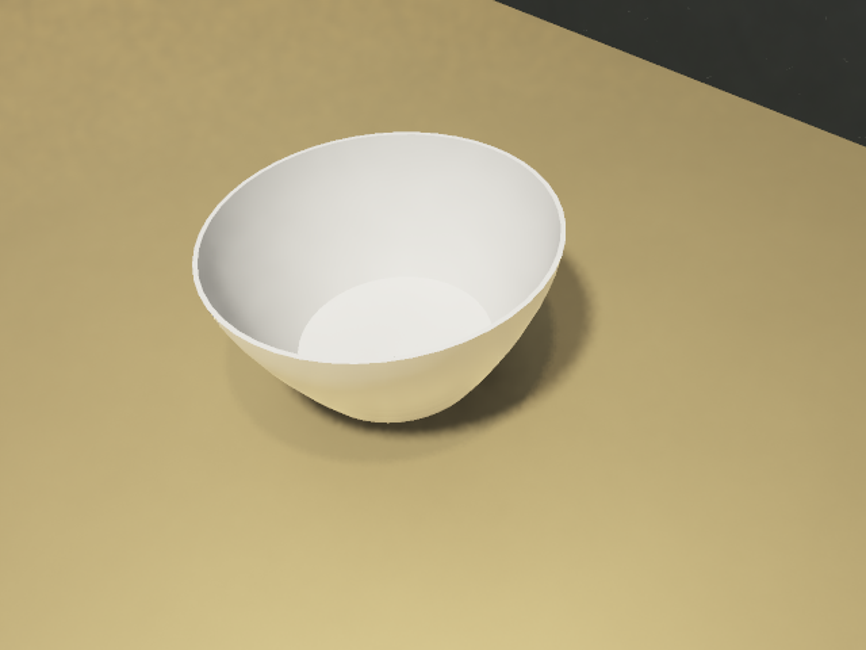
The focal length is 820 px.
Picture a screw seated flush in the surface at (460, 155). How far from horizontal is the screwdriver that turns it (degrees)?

Approx. 13 degrees

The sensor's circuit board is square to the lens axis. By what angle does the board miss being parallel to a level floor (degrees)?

Approx. 47 degrees

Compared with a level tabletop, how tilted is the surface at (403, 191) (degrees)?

Approx. 67 degrees

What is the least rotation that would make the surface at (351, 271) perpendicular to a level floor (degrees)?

Approx. 31 degrees

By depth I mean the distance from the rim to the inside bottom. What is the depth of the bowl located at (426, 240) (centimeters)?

Approx. 5.7 centimeters

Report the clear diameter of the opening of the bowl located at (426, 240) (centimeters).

Approx. 13.2 centimeters

